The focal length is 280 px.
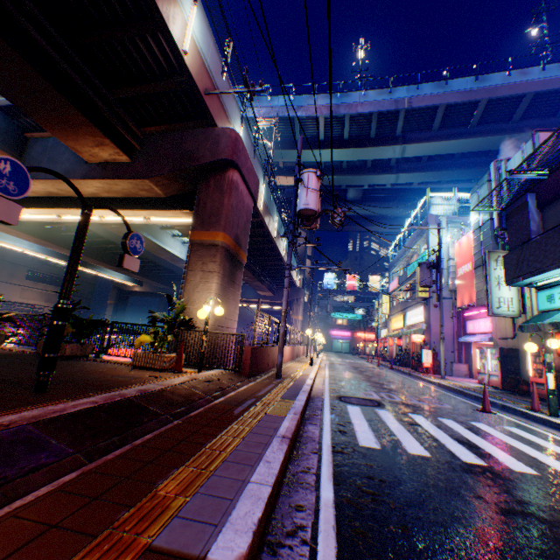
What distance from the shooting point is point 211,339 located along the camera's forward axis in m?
10.0

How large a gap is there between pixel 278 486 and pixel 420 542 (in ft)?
4.41

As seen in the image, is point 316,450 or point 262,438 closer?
point 262,438

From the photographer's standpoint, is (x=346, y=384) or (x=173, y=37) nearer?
(x=173, y=37)

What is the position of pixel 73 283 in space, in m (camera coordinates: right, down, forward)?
(-3.53, 0.07, 4.80)

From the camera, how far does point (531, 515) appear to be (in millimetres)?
2936

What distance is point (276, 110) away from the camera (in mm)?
30094

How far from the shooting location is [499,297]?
1403 cm

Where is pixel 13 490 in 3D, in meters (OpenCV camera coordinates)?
(-2.02, 1.60, 2.12)

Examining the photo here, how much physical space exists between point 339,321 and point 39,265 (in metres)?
61.9

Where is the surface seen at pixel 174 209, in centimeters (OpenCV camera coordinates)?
(-460, -307, 1222)

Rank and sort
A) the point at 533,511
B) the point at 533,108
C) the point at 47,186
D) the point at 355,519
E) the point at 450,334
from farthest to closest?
the point at 533,108, the point at 450,334, the point at 47,186, the point at 533,511, the point at 355,519

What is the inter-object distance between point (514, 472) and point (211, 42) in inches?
554

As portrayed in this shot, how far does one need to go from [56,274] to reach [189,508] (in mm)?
59415

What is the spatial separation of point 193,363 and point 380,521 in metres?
7.45

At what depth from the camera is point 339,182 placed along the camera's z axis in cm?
3816

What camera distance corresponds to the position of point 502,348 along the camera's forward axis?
14.2m

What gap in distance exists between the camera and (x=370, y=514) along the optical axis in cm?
267

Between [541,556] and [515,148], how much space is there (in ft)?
135

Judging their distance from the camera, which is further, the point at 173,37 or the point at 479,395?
the point at 479,395

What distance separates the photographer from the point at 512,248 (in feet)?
34.9

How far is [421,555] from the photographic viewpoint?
220 cm

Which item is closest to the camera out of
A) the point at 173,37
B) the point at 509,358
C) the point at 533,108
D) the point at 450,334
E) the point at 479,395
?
the point at 173,37
